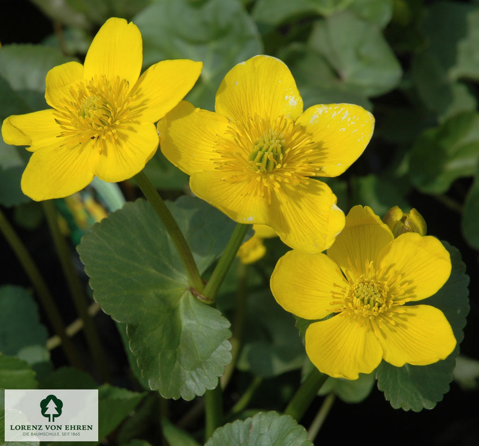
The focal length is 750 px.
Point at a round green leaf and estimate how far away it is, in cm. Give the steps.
Position in the image: (161, 292)
Edge pixels: (134, 202), (193, 396)
Span in pixels = sqrt((193 - 134)**2 + (396 - 202)**2) = 203 px
Real span ~ 4.0 cm
Distance from the camera = focal length * real span / span in pixels = 750 * 4.0 / 203 = 14.8 cm
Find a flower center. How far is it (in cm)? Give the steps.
Position in the image: (267, 155)
Edge pixels: (215, 150), (320, 159)
Span in pixels = sqrt((320 - 215)**2 + (159 - 150)**2) = 105 px
Real span ~ 2.0 cm
Distance from the camera = focal length * real span / span in pixels = 750 * 2.0 / 105 = 14.3 cm
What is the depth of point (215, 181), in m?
0.139
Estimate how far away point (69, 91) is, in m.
0.148
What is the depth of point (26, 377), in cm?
16.6
